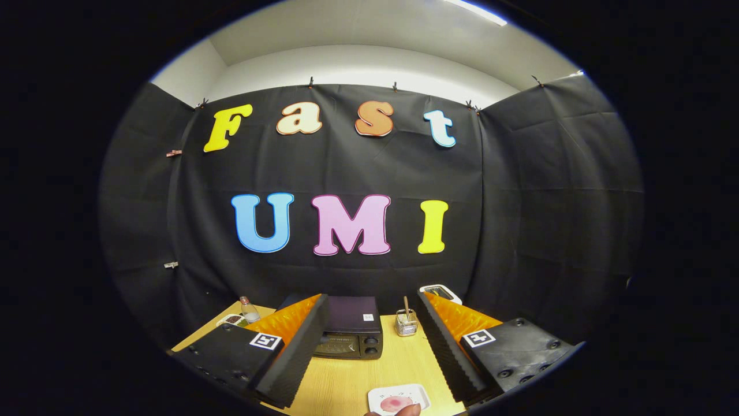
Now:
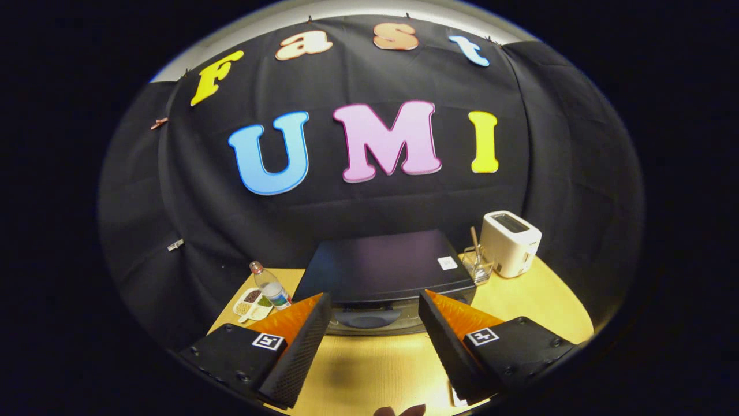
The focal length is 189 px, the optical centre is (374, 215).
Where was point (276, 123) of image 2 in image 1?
[269, 199]
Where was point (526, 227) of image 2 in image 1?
[452, 297]
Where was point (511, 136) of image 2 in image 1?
[461, 218]
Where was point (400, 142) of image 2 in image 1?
[359, 230]
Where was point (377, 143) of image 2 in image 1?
[341, 228]
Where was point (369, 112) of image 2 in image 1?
[338, 203]
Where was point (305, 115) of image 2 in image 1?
[291, 197]
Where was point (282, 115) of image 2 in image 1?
[274, 192]
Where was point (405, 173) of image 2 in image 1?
[360, 253]
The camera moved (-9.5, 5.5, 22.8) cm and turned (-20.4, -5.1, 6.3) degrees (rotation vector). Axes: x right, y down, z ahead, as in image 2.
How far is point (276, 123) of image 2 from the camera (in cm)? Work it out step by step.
Same point in image 1: (269, 199)
Lens distortion: too large to triangulate
Depth by eye ≈ 53.3 cm
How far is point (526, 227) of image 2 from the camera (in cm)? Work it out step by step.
Same point in image 1: (452, 297)
Lens distortion: too large to triangulate
Depth by eye ≈ 45.6 cm
